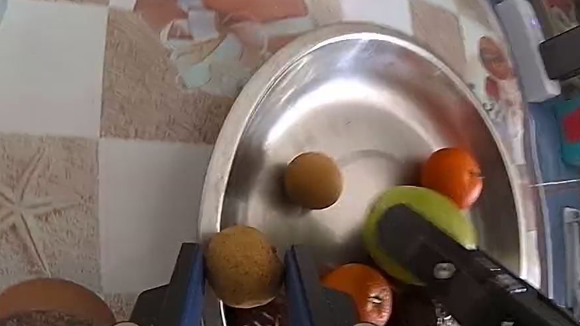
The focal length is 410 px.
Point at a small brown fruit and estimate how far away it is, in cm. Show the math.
Location: (313, 180)
Edge pixels: (280, 181), (343, 181)
Size in the image = 343 - 280 = 63 px
Physical size ~ 2.8 cm
Distance = focal length * physical size / size in the image = 410 * 2.8 / 63 = 18.2 cm
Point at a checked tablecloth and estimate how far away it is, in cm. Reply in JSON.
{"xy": [34, 51], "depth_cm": 15.3}
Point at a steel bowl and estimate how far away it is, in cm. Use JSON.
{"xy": [234, 143], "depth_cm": 14.6}
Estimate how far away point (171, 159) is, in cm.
17.0
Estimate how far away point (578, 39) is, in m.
0.294
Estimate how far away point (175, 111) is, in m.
0.176
